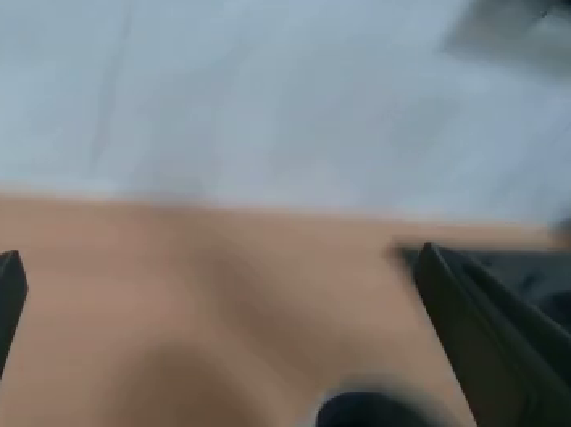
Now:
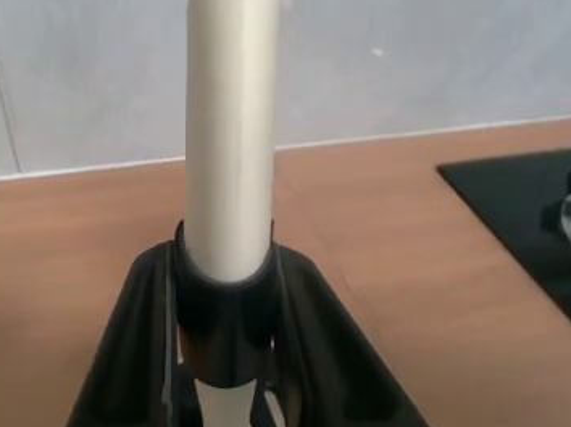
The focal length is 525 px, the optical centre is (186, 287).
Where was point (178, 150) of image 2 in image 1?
[198, 196]
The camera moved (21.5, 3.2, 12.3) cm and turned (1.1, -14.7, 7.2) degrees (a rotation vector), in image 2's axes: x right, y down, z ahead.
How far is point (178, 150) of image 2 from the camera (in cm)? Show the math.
Match in image 1: (198, 196)
Lens distortion: small
With the camera's turn undone = (198, 196) rotated by (-1.1, 14.7, -7.2) degrees = (324, 194)
Disparity in x = 324 - 178 = 146 px
Pixels from centre = 324 - 186 = 138 px
Depth = (focal length * move right - pixels from centre * move ahead) / disparity = (525 * 21.5 - 138 * 12.3) / 146 = (11287.5 - 1697.4) / 146 = 9590.1 / 146 = 65.7 cm
